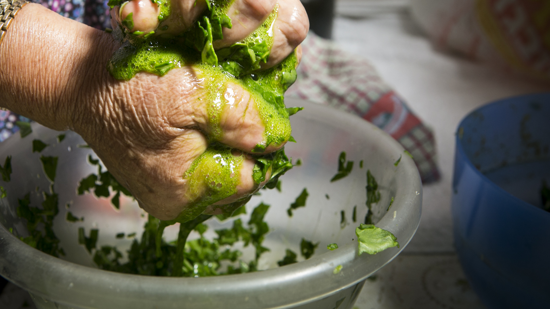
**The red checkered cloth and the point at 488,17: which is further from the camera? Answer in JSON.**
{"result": "point at 488,17"}

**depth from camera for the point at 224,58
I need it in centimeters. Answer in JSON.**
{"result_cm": 25}

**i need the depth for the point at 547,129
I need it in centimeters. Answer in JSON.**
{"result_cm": 40}

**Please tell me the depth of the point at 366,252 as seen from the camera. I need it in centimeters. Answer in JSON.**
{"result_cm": 24}

